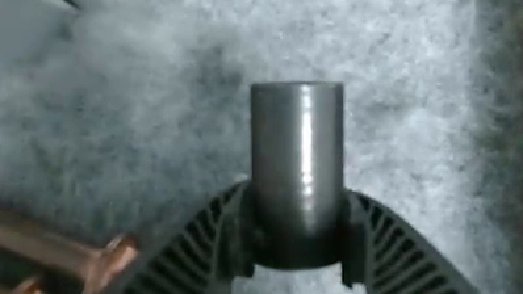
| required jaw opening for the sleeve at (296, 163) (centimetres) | 1.8 |
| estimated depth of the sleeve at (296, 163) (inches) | 4.6 |
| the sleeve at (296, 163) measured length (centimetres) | 3.7 |
